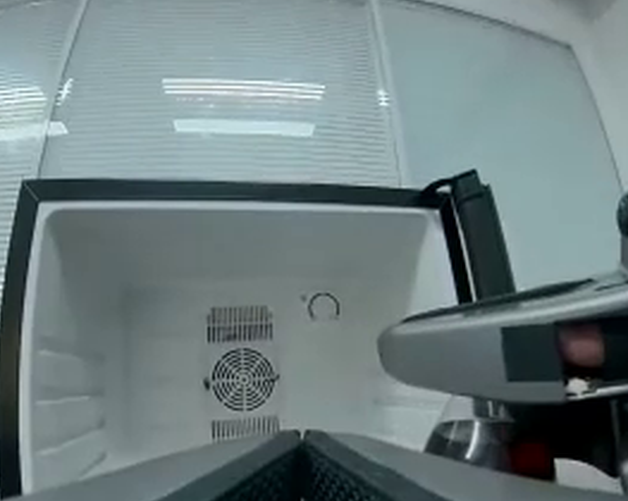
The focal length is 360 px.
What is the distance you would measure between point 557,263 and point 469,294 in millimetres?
1082

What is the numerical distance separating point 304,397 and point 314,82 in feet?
3.259

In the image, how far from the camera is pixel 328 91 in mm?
1119

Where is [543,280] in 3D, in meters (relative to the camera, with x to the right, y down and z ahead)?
(0.781, 0.101, 1.118)

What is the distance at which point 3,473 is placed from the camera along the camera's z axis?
0.191m

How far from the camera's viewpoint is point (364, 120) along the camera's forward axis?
1.118 m

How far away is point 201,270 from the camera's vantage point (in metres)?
0.434

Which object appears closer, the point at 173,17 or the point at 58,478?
the point at 58,478

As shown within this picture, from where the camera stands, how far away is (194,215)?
30.2 centimetres

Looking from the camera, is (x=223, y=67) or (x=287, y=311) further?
(x=223, y=67)

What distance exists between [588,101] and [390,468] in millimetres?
1972

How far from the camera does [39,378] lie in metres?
0.233

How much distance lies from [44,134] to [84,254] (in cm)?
90.9

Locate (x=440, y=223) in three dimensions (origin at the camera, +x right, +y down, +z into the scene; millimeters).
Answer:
(131, -28, 362)

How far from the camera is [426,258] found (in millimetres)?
370

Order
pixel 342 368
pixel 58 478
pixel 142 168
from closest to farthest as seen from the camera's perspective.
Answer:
pixel 58 478, pixel 342 368, pixel 142 168

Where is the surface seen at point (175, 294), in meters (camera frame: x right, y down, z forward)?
(-0.188, 0.060, 0.466)

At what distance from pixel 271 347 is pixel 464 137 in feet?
3.455

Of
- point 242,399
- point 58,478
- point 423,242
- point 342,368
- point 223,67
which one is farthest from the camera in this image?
point 223,67

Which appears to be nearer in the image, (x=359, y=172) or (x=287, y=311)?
(x=287, y=311)

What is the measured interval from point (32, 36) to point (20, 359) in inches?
53.69

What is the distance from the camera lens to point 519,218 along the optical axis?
3.776ft

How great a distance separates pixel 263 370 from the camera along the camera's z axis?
18.38 inches
